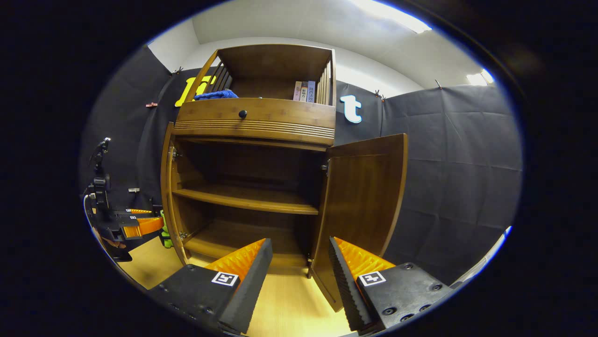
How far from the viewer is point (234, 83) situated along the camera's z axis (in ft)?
2.445

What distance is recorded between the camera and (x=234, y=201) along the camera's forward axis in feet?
1.536

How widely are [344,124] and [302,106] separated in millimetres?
716

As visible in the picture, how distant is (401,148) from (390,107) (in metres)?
1.240

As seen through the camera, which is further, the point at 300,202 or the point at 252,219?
the point at 252,219

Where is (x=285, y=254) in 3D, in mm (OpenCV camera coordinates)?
(-65, 414, 566)

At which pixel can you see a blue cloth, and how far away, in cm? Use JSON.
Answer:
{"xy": [215, 95], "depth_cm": 42.4}

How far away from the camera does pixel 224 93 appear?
0.424m

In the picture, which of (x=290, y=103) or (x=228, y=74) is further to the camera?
(x=228, y=74)

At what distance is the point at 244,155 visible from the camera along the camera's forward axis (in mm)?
782

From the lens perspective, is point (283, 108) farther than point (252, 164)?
No

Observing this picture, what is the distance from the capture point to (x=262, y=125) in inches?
16.37

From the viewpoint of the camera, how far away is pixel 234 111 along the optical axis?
404 millimetres

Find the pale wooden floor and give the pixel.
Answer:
(289,304)

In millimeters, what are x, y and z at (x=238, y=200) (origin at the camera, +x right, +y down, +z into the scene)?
(-216, 113, 485)

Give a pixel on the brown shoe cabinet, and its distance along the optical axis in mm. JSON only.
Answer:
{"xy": [256, 117], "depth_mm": 414}

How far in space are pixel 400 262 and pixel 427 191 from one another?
612 millimetres

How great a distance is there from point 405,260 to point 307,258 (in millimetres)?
776

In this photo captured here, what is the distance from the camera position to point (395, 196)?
0.182m

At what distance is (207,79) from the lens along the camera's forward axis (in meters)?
0.696
